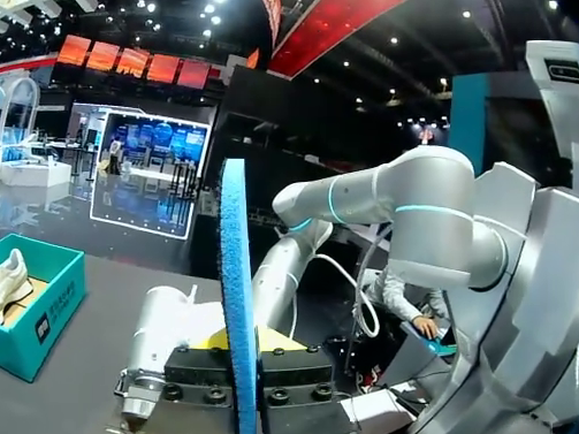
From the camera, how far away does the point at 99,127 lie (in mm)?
4066

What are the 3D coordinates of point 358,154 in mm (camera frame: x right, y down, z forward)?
(807, -721, 2686)

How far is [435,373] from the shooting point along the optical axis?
74.7 centimetres

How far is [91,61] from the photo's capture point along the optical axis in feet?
11.625

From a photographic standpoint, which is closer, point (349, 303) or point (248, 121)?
point (248, 121)

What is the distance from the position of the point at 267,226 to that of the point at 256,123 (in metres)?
1.002

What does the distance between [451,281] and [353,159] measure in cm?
259.2

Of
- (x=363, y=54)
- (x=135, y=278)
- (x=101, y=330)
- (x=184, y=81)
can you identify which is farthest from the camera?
(x=184, y=81)

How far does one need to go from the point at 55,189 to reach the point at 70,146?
4.410 feet

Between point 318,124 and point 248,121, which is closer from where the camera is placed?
point 248,121

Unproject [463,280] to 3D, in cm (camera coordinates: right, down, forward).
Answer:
(22.9, 7.4, 25.0)

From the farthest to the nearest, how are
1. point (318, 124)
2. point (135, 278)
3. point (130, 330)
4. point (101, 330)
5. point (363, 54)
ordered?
point (363, 54), point (318, 124), point (135, 278), point (130, 330), point (101, 330)

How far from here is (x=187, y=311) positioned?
38.2 cm

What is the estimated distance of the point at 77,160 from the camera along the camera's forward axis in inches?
151.55

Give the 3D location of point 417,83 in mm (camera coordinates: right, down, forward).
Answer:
(2914, -2978, 4278)

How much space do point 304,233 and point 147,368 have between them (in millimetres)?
449

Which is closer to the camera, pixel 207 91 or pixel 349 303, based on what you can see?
pixel 349 303

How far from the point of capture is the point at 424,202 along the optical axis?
26.7 centimetres

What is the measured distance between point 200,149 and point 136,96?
2184 mm

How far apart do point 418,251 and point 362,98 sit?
6.575 m

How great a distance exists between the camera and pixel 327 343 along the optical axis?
6.157 feet

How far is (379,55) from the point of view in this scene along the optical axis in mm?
4057

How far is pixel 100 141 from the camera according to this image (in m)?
4.140
